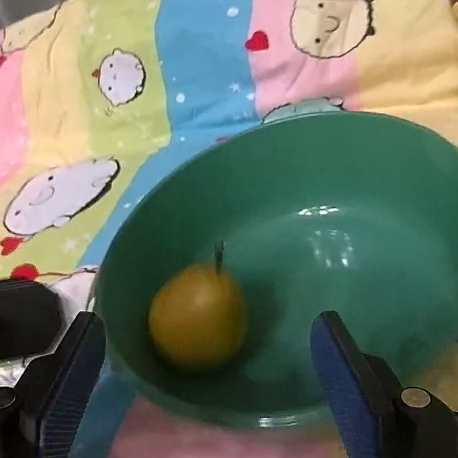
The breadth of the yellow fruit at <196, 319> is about 0.05 meters.
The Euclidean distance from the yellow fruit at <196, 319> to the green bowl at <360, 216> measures 0.14 meters.
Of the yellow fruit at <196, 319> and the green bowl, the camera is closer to the yellow fruit.
